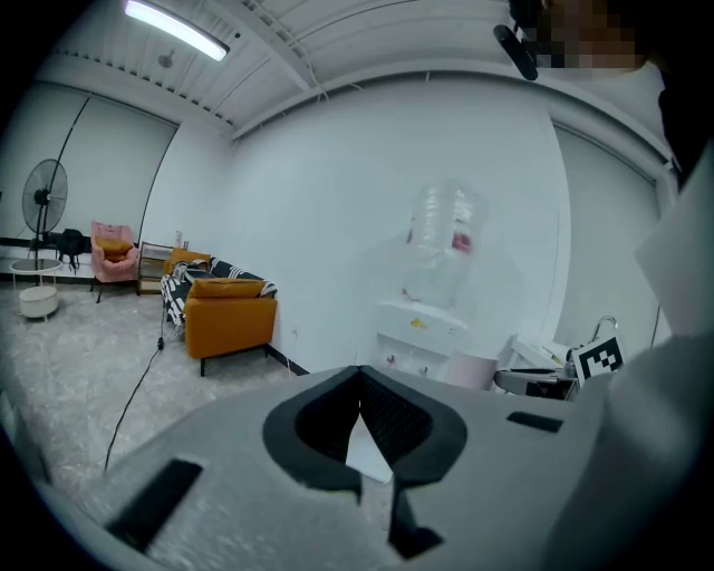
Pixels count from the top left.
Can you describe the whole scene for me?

A wide fisheye view from above a gripper shows a room with white walls and a grey marbled floor. An orange-brown sofa with a black and white patterned cover, a pink armchair and a standing fan are on the left. A water dispenser with a clear bottle stands against the wall, with a faucet and a black and white square marker to its right.

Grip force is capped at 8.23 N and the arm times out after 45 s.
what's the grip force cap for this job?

8.23 N

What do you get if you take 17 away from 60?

Taking 17 away from 60 leaves 43.

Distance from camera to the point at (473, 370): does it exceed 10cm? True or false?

true

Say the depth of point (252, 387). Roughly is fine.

around 93cm

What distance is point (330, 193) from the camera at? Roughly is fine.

around 113cm

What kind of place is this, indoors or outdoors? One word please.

Indoors

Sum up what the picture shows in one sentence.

A gripper with black fingers is in the foreground of a white-walled room with a sofa, a pink armchair, a fan and a water dispenser.

